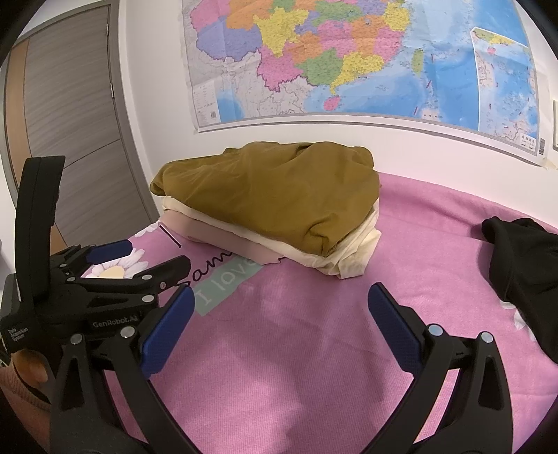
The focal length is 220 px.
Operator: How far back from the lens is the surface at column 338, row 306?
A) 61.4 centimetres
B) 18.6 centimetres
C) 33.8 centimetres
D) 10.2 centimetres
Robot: B
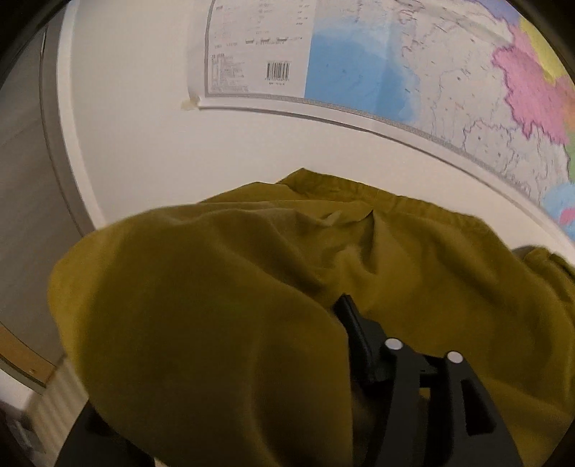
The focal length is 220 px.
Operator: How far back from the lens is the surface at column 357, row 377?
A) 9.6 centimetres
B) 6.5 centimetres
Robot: B
